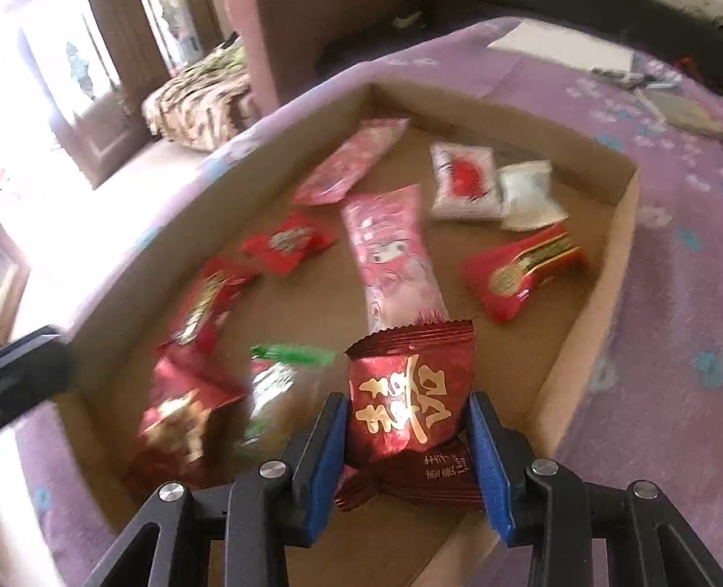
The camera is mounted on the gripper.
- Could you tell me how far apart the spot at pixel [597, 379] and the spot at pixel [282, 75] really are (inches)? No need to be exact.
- About 53 inches.
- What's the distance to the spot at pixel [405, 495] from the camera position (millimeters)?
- About 97 millimeters.
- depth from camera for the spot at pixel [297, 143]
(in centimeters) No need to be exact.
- About 22 centimeters.
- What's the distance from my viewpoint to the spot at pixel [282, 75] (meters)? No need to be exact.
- About 1.09 meters.
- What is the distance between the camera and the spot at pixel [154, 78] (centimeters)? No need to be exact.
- About 211 centimeters.
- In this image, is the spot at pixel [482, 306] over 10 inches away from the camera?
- No.
